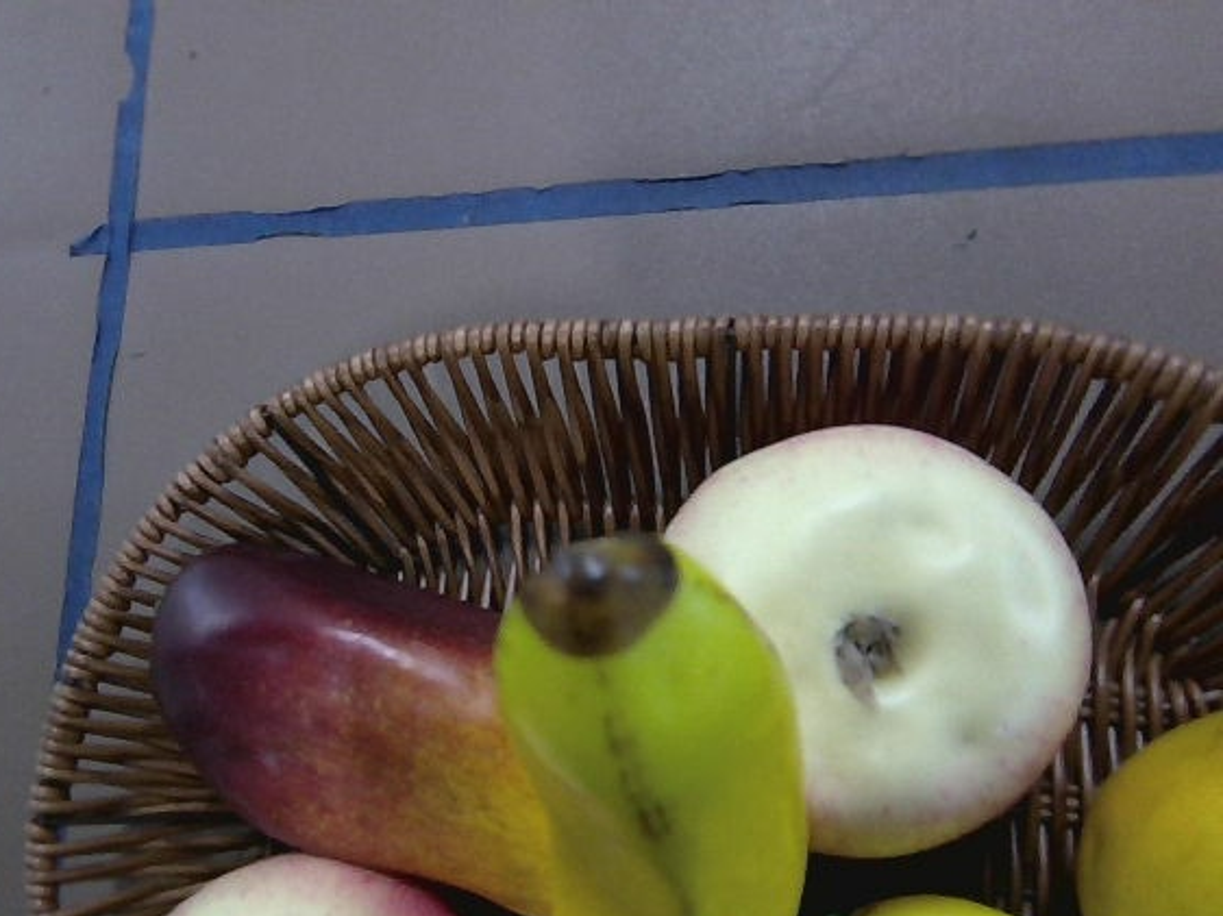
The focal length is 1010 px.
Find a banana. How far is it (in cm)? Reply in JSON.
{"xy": [645, 697], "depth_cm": 11.3}
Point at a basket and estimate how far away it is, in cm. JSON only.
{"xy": [436, 458], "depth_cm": 24.3}
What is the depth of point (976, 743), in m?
0.16
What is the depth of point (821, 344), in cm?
20.3
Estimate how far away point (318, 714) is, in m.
0.20
